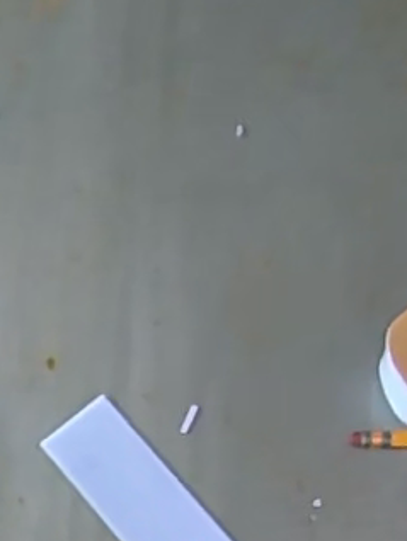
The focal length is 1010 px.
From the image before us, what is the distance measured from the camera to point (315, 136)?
559 mm

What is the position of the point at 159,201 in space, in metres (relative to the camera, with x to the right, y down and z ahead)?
(-0.024, -0.037, 0.558)

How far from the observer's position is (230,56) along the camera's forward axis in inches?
22.92

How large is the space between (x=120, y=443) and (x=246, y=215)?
142mm

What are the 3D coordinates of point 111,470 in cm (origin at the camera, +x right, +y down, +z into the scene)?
(-4.4, 9.6, 48.5)

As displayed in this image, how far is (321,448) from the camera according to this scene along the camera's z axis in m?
0.487

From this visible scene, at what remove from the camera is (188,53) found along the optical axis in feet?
1.934

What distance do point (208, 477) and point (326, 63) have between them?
0.245 metres

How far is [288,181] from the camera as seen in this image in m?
0.551

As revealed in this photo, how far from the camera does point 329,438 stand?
487 mm

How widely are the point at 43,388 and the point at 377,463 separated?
16.8 centimetres

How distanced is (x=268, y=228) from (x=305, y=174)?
0.038m

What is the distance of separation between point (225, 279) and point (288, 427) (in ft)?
0.285

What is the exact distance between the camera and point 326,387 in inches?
19.54

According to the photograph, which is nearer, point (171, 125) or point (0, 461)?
point (0, 461)

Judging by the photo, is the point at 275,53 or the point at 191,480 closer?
the point at 191,480

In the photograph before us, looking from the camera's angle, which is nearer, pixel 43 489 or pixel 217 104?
pixel 43 489

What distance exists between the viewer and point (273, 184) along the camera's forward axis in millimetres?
552

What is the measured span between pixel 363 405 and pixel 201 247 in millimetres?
123

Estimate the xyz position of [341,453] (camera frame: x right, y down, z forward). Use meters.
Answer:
(0.067, 0.089, 0.485)

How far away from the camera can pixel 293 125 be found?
0.565 m
